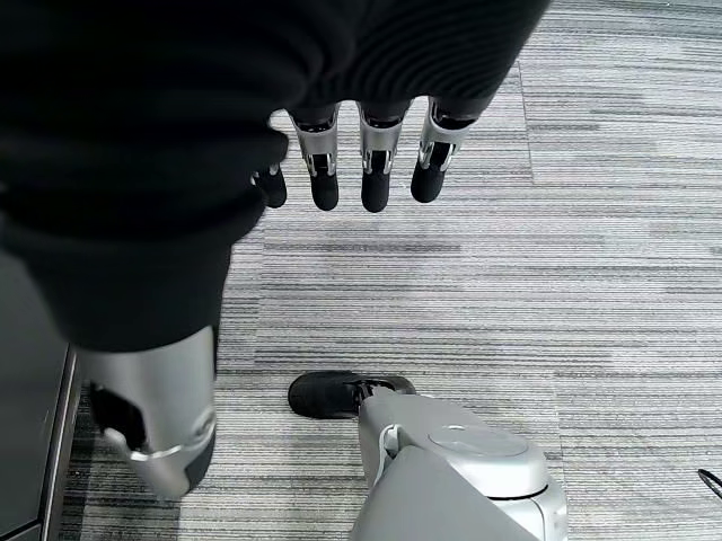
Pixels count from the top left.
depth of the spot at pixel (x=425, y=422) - 29cm
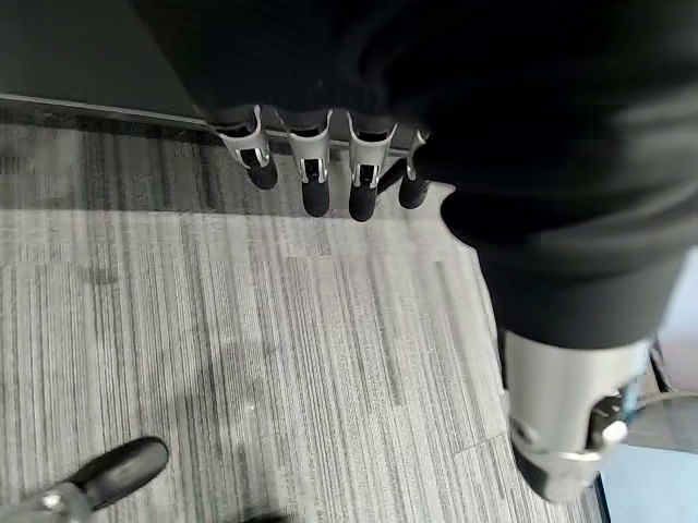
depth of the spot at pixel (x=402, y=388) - 73cm
